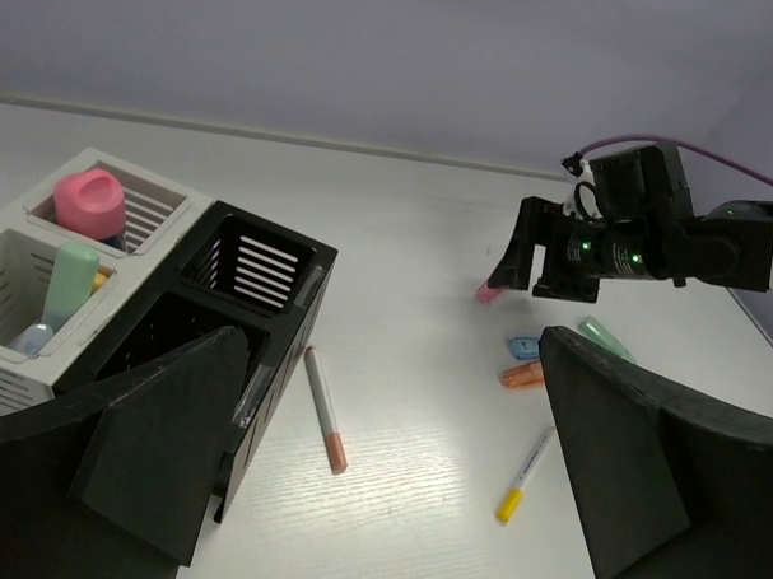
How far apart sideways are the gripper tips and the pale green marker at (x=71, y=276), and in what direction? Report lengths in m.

left 0.197 meters

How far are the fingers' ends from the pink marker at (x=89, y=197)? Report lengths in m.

roughly 0.288 meters

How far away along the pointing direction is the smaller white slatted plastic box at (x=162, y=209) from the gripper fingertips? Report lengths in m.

roughly 0.219 meters

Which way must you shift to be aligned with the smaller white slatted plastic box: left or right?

left

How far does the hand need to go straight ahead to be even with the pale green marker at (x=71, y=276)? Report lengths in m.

roughly 0.107 meters

